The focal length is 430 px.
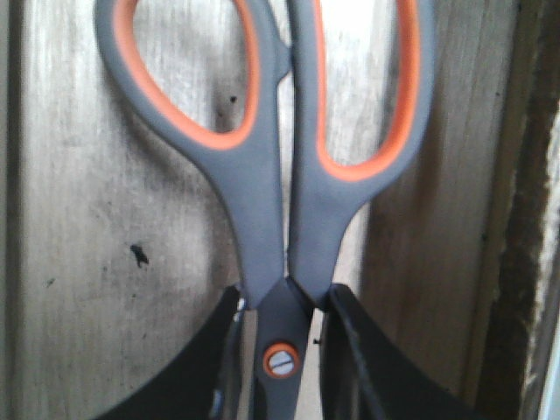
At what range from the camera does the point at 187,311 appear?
159 mm

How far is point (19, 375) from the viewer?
0.137 meters

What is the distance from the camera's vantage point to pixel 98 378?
14.8 cm

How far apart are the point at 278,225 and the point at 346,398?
43 mm

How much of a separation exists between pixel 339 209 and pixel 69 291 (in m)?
0.092

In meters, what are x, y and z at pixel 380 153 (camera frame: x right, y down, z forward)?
(0.026, -0.013, 0.116)

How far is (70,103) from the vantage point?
131 mm

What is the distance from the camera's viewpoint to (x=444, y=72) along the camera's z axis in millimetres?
201

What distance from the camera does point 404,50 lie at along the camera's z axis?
10.9cm

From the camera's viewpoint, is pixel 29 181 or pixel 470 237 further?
pixel 470 237

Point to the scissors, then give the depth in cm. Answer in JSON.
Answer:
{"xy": [263, 175], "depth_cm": 10.6}

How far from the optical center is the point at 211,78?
0.149 m

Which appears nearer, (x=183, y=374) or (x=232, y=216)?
(x=183, y=374)

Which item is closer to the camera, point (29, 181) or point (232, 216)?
point (232, 216)

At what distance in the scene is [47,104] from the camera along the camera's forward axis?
0.420ft

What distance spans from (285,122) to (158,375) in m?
0.113

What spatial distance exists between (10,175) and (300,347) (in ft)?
0.324

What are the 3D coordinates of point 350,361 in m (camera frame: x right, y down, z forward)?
(0.013, 0.031, 0.083)
